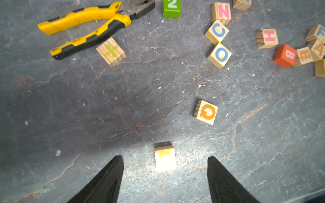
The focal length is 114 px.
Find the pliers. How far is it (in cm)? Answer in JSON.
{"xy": [119, 20], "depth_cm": 17.5}
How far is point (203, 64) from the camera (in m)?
0.205
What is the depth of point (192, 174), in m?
0.184
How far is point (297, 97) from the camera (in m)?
0.225
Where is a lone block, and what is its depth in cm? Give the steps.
Pixel: (165, 163)
Opposite edges: (155, 160), (175, 157)
Size in pixels = √((175 - 155)² + (160 - 157)²) = 20 px
True size ≈ 3.0 cm
Distance from the camera = focal length · true size / size in pixels = 114 · 3.0 / 20 = 17.1 cm
